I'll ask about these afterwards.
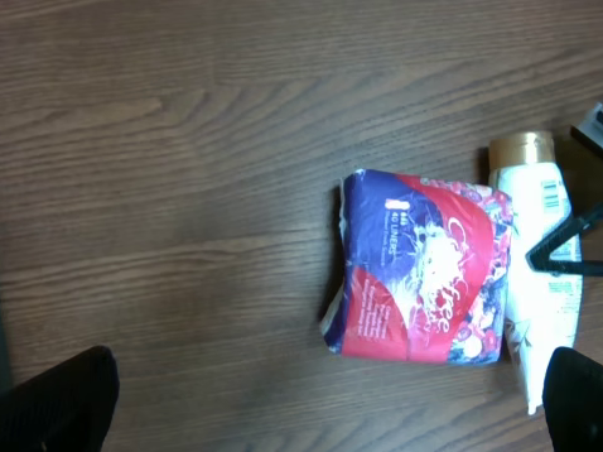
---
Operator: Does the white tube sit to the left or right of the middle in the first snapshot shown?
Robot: Right.
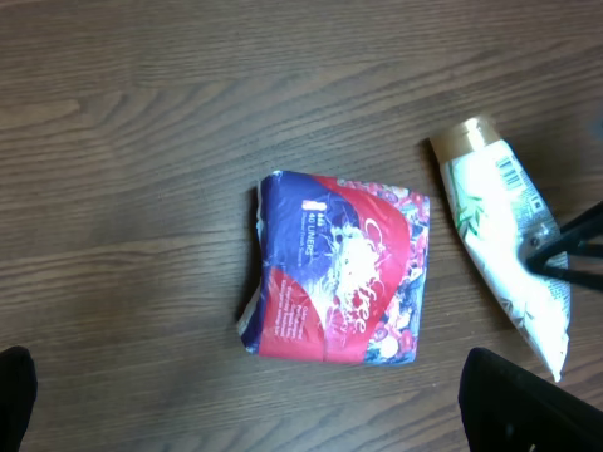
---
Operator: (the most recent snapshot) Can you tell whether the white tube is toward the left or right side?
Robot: Right.
